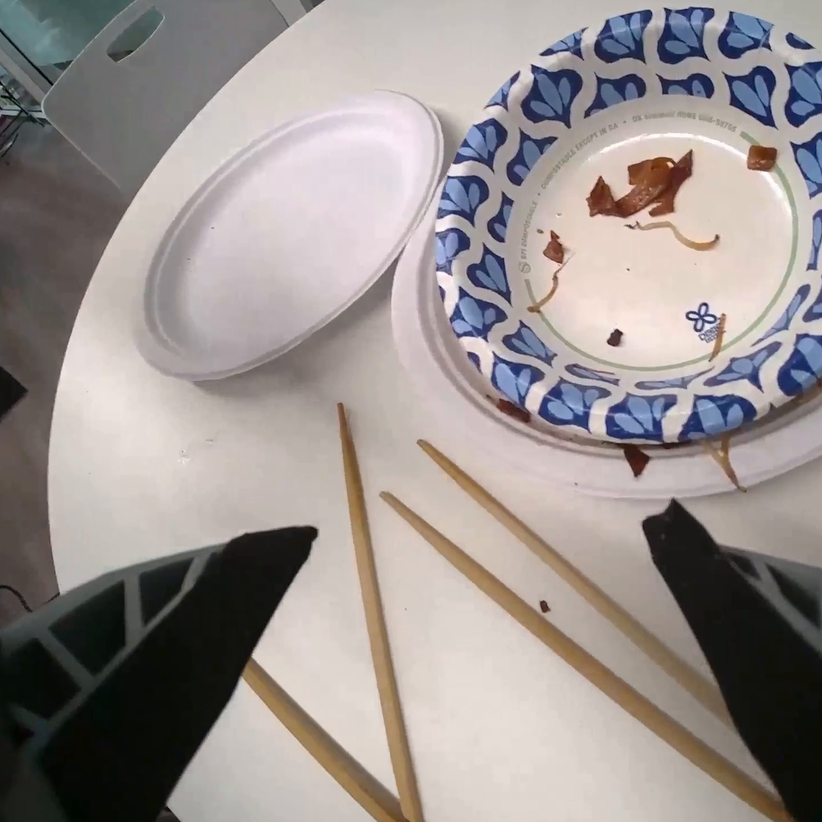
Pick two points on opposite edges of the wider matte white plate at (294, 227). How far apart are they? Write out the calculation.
Physical size ≈ 25.3 cm
Edge pixels: (150, 363), (423, 104)
Apparent size = √((423 - 150)² + (363 - 104)²) = 376 px
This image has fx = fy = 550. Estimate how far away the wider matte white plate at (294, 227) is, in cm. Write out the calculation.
Distance from the camera = focal length · physical size / apparent size = 550 · 25.3 / 376 = 37.0 cm
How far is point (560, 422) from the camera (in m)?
0.211
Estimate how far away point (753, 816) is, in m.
0.154
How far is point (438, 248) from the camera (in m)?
0.246
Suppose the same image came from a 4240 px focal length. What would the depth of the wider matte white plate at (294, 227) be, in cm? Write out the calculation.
Distance from the camera = focal length · physical size / apparent size = 4240 · 25.3 / 376 = 285.3 cm
